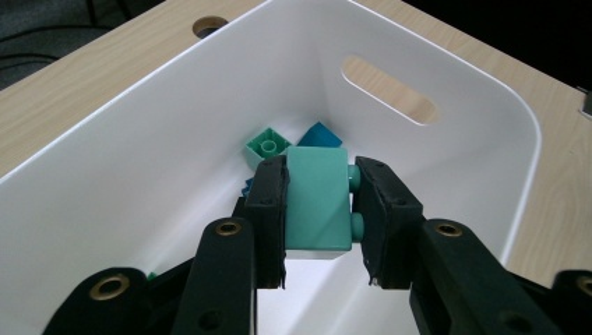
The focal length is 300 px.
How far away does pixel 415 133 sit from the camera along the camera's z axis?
24.2cm

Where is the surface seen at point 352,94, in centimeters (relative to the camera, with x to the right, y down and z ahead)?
(4.8, -6.2, 25.6)

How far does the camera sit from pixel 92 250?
0.18 m

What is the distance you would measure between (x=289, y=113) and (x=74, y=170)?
18.6cm

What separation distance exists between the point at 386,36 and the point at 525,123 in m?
0.10

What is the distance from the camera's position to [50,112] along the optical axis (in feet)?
1.02

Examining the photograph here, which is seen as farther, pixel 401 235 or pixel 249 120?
pixel 249 120

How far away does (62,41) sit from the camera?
1.20 m

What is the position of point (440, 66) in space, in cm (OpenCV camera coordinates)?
(9.3, -6.5, 19.4)

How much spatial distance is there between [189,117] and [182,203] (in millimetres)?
84

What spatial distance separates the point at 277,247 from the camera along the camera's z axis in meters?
0.07

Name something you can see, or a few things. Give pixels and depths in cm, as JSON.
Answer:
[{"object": "teal brick", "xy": [319, 203], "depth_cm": 8.3}]

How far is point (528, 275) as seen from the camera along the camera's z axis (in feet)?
0.91

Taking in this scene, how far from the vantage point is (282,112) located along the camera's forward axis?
0.944 feet

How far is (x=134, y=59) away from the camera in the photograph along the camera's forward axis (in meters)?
0.36

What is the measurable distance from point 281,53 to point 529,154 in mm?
175

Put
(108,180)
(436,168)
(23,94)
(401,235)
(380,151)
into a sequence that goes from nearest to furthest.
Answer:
(401,235) → (108,180) → (436,168) → (380,151) → (23,94)

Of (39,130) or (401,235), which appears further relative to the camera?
(39,130)
